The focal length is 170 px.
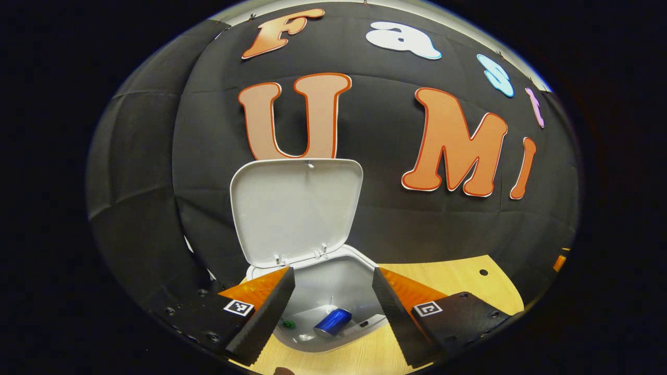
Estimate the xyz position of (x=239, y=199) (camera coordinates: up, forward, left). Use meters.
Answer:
(-0.009, 0.175, 0.110)

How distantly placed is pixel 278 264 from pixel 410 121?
45.3 cm

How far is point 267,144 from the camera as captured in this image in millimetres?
415

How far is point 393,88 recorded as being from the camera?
0.312 m

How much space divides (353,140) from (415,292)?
37.1 cm

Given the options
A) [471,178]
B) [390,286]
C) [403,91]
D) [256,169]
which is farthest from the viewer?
[471,178]

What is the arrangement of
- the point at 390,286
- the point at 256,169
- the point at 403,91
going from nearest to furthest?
the point at 390,286
the point at 256,169
the point at 403,91

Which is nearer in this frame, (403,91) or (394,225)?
(403,91)

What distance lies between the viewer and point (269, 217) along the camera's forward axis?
21.4 centimetres

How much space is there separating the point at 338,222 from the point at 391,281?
0.654 feet

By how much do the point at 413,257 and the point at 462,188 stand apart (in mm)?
362

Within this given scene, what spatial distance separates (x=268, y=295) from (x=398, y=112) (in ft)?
1.434

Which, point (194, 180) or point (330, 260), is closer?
point (330, 260)

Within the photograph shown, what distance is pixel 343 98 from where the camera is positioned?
1.115 ft

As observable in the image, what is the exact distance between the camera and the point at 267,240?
0.751 ft

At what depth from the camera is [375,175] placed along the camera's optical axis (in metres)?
0.419

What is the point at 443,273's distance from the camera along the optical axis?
52.7cm

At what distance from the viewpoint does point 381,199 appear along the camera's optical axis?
1.479 feet

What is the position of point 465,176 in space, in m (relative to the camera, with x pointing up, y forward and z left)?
(0.052, 0.377, -0.386)

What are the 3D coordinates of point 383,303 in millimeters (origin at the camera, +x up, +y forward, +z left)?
(-94, 94, -38)

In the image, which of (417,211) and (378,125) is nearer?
(378,125)

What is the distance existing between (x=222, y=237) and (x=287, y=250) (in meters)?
0.493

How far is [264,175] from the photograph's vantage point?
18.0 centimetres
